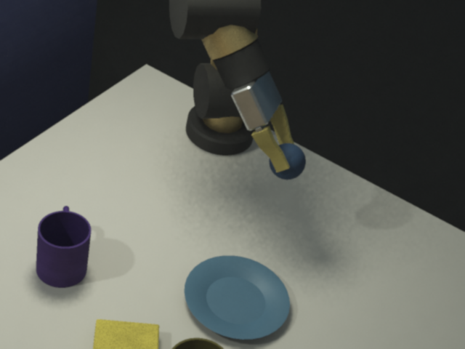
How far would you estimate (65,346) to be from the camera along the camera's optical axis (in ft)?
3.737

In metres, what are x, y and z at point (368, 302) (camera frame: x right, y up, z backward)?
(0.219, -0.206, -1.312)

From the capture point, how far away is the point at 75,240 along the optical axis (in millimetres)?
1249

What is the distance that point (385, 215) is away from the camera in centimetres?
148.0

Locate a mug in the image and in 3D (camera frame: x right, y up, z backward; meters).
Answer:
[61,259], at (-0.247, -0.123, -1.174)

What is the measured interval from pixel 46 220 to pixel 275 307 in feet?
1.217

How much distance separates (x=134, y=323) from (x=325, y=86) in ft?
6.710

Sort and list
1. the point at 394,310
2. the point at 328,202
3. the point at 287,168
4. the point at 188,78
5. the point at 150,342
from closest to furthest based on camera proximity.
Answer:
the point at 150,342, the point at 287,168, the point at 394,310, the point at 328,202, the point at 188,78

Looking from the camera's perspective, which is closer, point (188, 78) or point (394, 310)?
point (394, 310)

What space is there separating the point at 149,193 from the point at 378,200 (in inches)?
16.89

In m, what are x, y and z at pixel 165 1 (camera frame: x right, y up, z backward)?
(-0.274, 0.707, -3.315)

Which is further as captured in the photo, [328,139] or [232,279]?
[328,139]

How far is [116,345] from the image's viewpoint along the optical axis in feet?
3.693

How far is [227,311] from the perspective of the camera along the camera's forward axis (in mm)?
1237

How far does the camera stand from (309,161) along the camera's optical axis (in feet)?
5.109

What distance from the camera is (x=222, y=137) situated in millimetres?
1503

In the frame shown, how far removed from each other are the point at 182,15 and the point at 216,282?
0.416 m

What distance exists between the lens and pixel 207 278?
1273mm
